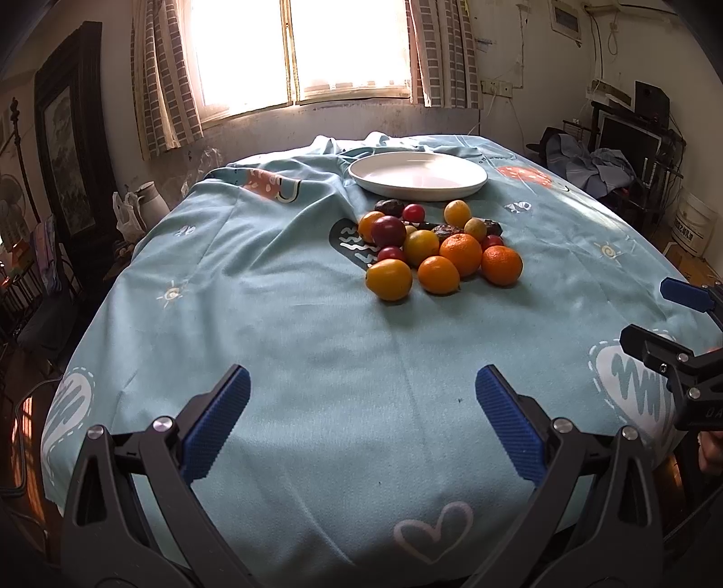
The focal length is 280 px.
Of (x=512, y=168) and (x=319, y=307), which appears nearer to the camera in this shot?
(x=319, y=307)

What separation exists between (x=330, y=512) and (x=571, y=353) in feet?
0.691

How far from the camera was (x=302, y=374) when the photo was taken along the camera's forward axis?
19.9cm

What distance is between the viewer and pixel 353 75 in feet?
3.288

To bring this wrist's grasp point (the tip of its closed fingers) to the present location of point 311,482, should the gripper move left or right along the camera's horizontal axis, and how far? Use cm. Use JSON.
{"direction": "left", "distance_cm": 2.9}

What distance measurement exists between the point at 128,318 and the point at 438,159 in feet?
2.066

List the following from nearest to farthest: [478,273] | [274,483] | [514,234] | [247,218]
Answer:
[274,483] < [478,273] < [514,234] < [247,218]

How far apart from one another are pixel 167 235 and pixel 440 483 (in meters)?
0.519

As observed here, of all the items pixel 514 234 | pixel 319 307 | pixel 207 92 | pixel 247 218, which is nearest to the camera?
pixel 319 307

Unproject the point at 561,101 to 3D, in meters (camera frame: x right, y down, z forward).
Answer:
(1.150, -1.063, 1.011)

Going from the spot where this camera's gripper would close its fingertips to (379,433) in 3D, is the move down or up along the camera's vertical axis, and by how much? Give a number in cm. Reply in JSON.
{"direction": "down", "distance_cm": 5.5}

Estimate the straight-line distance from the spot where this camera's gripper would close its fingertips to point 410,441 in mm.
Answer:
66

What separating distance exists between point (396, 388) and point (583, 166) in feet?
4.302

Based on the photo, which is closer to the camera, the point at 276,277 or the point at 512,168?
the point at 276,277

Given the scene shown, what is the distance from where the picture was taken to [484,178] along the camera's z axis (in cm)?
41.5

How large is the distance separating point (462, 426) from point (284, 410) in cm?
11.8

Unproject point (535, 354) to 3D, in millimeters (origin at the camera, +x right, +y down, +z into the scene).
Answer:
(139, 55, 187)

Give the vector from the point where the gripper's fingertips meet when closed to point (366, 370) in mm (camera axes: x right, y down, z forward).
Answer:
(4, 27, 68)

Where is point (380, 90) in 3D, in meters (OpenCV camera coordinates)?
(0.088, -0.905, 1.051)

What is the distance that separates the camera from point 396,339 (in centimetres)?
22.1

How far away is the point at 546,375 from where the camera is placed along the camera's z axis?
0.550 feet

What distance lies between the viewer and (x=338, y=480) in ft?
0.422

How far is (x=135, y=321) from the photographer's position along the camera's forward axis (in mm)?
247

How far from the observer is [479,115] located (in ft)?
3.677

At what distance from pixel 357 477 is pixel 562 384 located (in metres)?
0.157

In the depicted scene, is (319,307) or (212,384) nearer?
(212,384)

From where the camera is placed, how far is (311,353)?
0.216 meters
